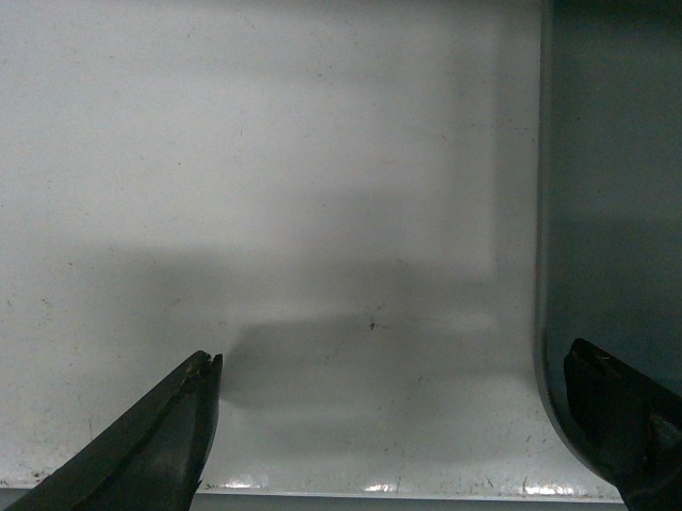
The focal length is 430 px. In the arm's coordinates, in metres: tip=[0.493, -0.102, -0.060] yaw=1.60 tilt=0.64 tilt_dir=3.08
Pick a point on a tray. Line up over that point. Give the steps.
Tray: at (320, 213)
Where the gripper would land: (385, 354)
Error right in the image ≈ -0.015 m
Error up in the image ≈ 0.037 m
Image right, in the arm's axes = (cos(yaw), sin(yaw)) = (cos(1.60), sin(1.60)) = (-0.029, 1.000)
Image up, in the arm's axes = (-sin(yaw), cos(yaw)) = (-1.000, -0.029)
Move = error right × image right + error up × image up = -0.015 × (-0.029, 1.000) + 0.037 × (-1.000, -0.029) = (-0.037, -0.016) m
New position = tip + move = (0.493, -0.102) + (-0.037, -0.016) = (0.456, -0.118) m
Distance to move = √((-0.037)² + (-0.016)²) = 0.040 m
Lined up before moving (within 0.02 m)? 0.040 ≥ 0.02, so no
